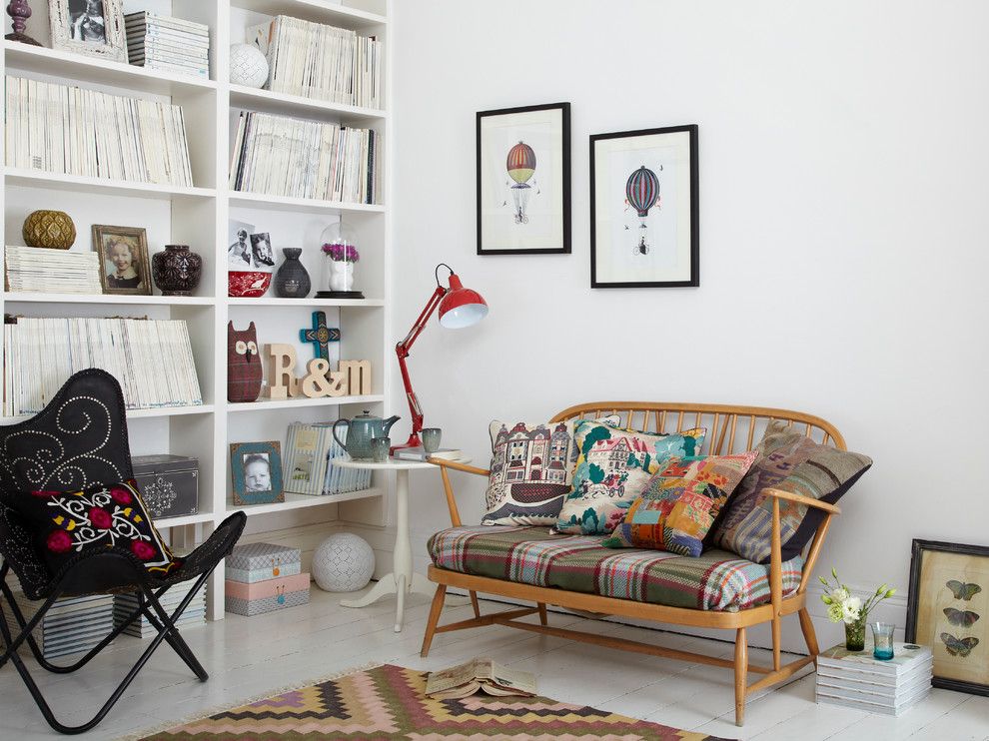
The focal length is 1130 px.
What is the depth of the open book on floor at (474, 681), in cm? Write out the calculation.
Edge pixels: (426, 682), (535, 680)
Real size ≈ 33.2 cm
Size in pixels = √((535 - 426)² + (682 - 680)²) = 109 px
Depth = focal length × real size / size in pixels = 1130 × 33.2 / 109 = 344.2 cm
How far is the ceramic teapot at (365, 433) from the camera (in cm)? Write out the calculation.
Edge pixels: (334, 422), (397, 422)
Real size ≈ 24.4 cm
Size in pixels = 397 - 334 = 63 px
Depth = focal length × real size / size in pixels = 1130 × 24.4 / 63 = 437.7 cm
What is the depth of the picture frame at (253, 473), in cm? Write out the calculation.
Edge pixels: (257, 441), (257, 505)
Real size ≈ 25.7 cm
Size in pixels = 505 - 441 = 64 px
Depth = focal length × real size / size in pixels = 1130 × 25.7 / 64 = 453.8 cm
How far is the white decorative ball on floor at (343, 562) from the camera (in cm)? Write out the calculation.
Edge pixels: (311, 562), (375, 562)
Real size ≈ 27.3 cm
Size in pixels = 375 - 311 = 64 px
Depth = focal length × real size / size in pixels = 1130 × 27.3 / 64 = 482.0 cm
